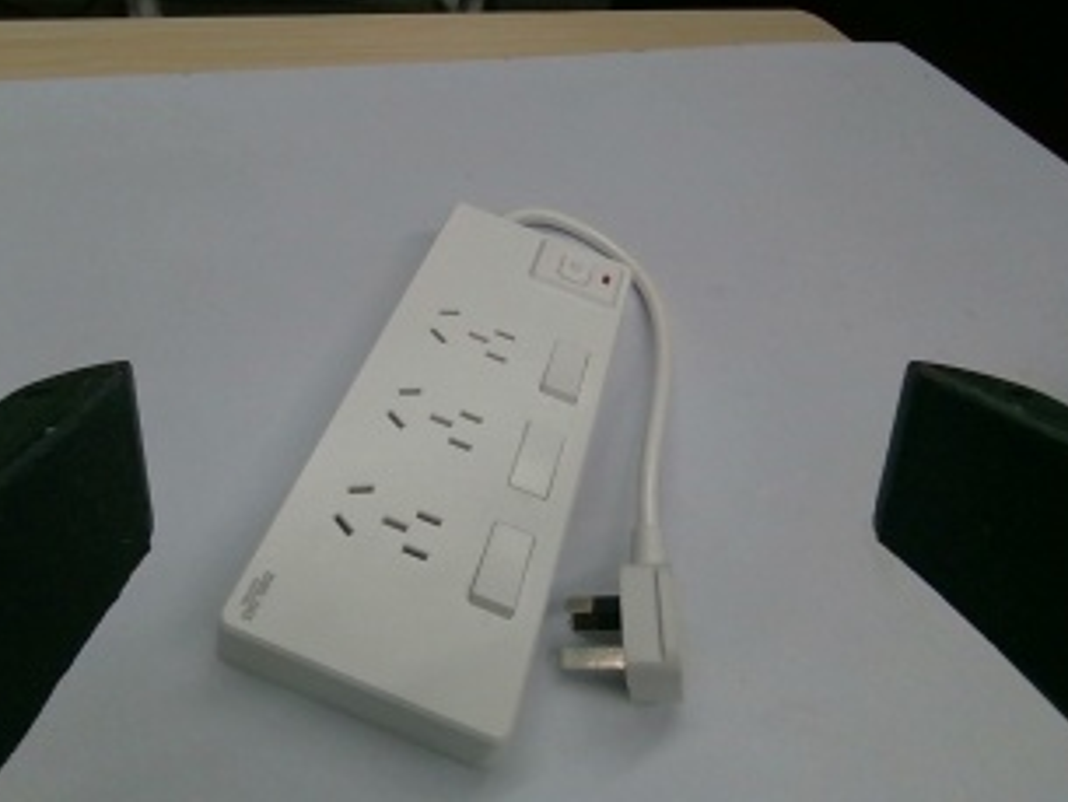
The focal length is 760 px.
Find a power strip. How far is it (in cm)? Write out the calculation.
Location: (456, 471)
Edge pixels: (331, 420), (566, 520)
Apparent span = √((566 − 331)² + (520 − 420)²) = 255 px
True span ≈ 8.4 cm
Depth = focal length × true span ÷ apparent span = 760 × 8.4 ÷ 255 = 25.0 cm
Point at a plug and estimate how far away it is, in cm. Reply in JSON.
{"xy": [632, 632], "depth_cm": 21.9}
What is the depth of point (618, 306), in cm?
31.7
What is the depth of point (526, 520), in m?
0.243
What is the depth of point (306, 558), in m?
0.221
